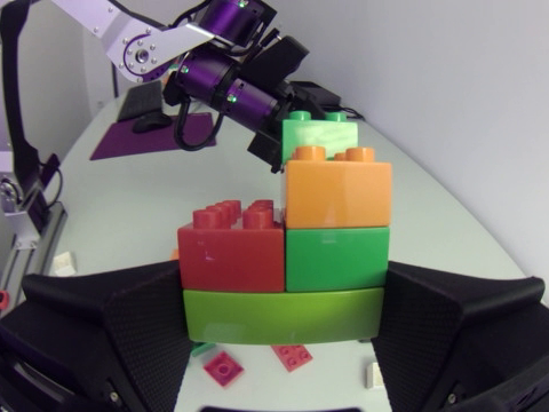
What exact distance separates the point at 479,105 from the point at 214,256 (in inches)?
26.33

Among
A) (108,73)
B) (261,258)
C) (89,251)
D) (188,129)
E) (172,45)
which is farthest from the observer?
(108,73)

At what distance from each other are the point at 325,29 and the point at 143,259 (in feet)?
4.047

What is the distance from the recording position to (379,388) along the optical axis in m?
0.224

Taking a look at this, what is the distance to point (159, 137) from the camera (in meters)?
0.653

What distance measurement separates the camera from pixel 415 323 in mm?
61

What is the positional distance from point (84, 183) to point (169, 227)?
0.908ft

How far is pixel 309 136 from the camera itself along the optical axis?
10.7 cm

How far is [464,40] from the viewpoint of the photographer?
417 millimetres

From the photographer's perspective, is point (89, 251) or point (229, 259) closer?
point (229, 259)

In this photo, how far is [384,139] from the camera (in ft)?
2.560

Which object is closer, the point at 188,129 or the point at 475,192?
the point at 475,192

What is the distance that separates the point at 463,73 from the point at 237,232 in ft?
2.284

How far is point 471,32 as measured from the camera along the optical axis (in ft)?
1.269

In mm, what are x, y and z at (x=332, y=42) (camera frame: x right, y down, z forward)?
(259, -747, 1005)

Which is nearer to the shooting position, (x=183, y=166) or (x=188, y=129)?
(x=183, y=166)

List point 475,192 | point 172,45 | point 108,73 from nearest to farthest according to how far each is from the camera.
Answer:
1. point 172,45
2. point 475,192
3. point 108,73

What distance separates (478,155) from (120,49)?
0.715m

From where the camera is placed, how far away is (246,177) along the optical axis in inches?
21.13

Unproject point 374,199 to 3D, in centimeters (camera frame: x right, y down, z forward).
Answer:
(3.2, -0.2, 8.0)

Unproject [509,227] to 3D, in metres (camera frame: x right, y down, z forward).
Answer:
(0.533, 0.058, 0.410)

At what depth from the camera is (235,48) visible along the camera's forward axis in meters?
0.228

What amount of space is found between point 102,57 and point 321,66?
226.1 cm
